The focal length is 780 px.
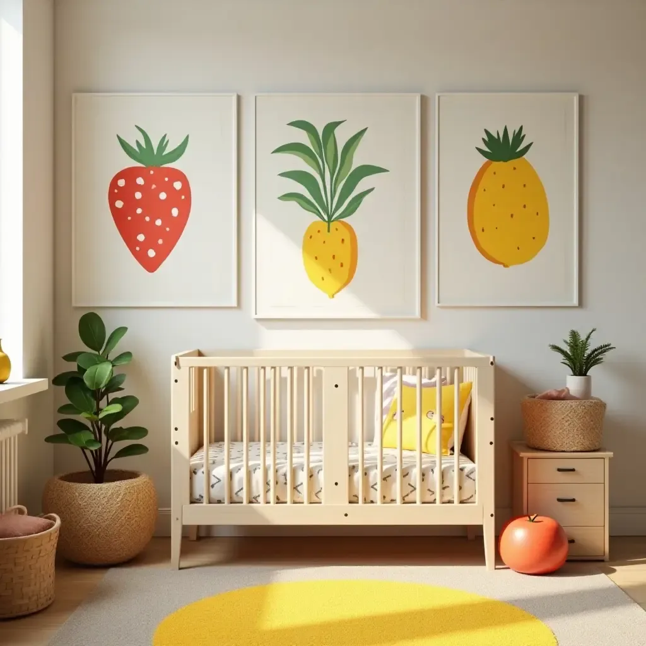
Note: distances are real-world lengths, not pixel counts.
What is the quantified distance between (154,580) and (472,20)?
2.64 metres

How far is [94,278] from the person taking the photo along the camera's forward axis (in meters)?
3.43

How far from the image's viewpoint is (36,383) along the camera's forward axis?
9.83 feet

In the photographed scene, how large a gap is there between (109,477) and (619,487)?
2194 millimetres

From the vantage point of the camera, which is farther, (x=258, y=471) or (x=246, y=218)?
(x=246, y=218)

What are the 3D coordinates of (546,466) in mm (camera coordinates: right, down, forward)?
(866, 558, 3043)

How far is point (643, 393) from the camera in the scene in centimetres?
345

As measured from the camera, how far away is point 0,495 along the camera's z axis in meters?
2.81

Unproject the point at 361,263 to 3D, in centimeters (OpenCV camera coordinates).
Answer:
(17, -26, 343)

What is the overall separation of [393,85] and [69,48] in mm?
1432

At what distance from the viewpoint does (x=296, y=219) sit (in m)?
3.43

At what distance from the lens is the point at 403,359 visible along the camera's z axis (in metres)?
2.83

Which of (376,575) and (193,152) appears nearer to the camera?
(376,575)

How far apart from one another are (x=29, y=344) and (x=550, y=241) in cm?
224

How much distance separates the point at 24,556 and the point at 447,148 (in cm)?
232

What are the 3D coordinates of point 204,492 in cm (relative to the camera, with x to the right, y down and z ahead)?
(-43, 62, 286)

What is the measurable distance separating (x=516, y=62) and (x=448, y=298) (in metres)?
1.08

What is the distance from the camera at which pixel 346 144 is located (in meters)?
3.43

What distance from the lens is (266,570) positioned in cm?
288

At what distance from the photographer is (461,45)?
343 cm
